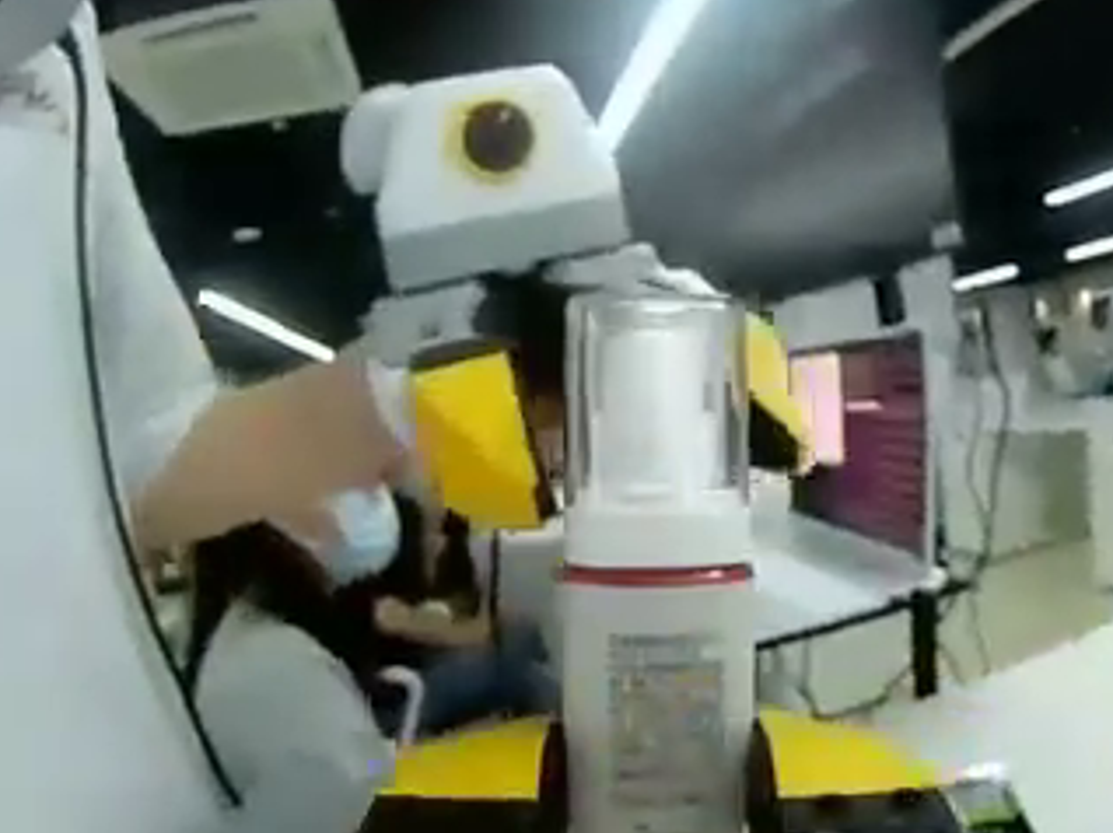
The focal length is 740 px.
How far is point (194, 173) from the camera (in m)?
3.307
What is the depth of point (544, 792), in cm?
8.8
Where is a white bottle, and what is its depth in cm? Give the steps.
Pixel: (656, 586)
Edge pixels: (558, 650), (750, 646)
Span in the image = sqrt((750 - 558)^2 + (650 - 646)^2) = 192 px
True span: about 2.7 cm
Depth = focal length * true span / span in the image = 740 * 2.7 / 192 = 10.4 cm
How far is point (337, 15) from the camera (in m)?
2.206
